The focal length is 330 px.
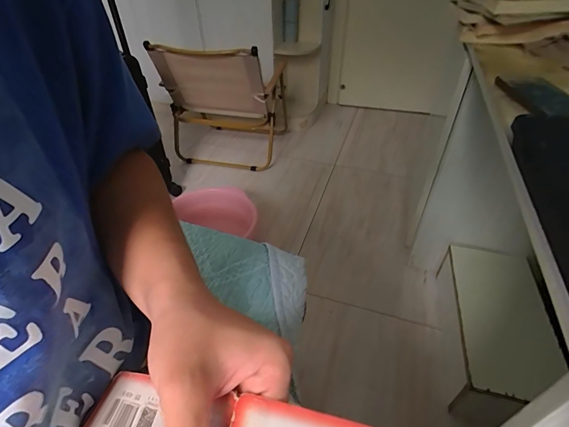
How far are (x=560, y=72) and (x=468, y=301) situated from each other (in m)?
0.695

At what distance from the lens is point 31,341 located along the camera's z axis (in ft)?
0.621

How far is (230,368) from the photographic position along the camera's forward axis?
0.181 m

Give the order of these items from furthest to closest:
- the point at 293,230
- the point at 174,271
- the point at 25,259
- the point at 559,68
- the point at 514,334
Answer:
the point at 293,230
the point at 514,334
the point at 559,68
the point at 174,271
the point at 25,259

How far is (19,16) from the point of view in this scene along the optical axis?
0.178 m

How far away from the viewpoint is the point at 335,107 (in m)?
2.352

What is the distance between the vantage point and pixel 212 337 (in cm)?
18.6

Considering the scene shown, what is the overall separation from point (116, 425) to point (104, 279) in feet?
0.361

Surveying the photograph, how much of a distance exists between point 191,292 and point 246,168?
4.888 ft

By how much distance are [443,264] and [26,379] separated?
1.110 metres

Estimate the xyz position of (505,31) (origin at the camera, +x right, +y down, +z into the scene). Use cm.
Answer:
(46.4, -38.2, 68.7)

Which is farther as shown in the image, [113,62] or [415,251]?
[415,251]

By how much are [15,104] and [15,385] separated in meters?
0.158

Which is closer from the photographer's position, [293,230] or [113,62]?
[113,62]

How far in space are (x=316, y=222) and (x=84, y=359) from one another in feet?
4.078

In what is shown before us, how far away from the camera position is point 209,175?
1.671 meters

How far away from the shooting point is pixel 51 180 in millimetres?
208

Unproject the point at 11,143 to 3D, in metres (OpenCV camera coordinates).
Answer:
(-0.150, -0.038, 0.180)

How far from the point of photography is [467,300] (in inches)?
40.92

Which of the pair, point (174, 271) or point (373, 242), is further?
point (373, 242)

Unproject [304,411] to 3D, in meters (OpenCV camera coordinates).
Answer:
(0.011, 0.107, 0.177)

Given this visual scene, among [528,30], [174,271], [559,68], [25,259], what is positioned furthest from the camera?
[528,30]

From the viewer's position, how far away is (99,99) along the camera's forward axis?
0.247 m
